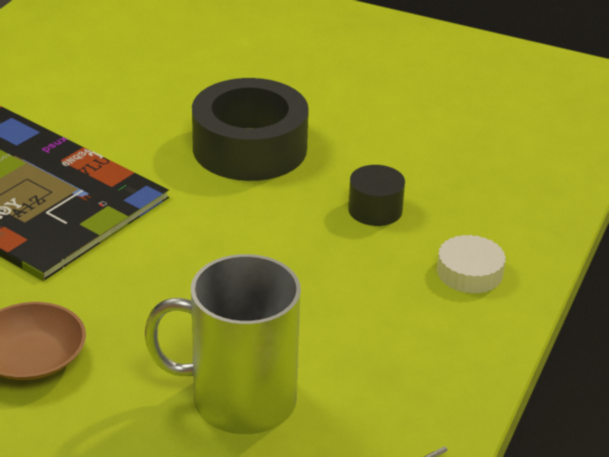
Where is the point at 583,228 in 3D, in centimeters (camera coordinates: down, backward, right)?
(0.0, -126.8, 26.1)

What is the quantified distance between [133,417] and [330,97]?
0.510 metres

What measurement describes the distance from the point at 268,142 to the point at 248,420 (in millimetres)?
345

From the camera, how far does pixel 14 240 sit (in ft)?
3.976

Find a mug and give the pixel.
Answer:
(238, 353)

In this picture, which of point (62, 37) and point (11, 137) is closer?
point (11, 137)

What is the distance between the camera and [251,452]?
102.6cm

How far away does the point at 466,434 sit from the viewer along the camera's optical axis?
1.048m

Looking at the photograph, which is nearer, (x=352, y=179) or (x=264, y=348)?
(x=264, y=348)

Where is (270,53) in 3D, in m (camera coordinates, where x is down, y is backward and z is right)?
(-0.195, -1.514, -0.038)

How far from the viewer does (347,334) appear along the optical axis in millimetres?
1137

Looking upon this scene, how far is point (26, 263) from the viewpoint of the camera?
3.894ft

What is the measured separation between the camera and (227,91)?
1.355 meters

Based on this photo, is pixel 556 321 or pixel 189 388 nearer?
pixel 189 388

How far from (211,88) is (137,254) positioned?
22.2 cm

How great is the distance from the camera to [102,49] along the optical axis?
1.511m

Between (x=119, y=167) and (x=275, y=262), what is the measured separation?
330 millimetres

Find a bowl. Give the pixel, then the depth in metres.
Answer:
(38, 340), 1.115 metres

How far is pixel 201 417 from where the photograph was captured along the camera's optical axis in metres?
1.054
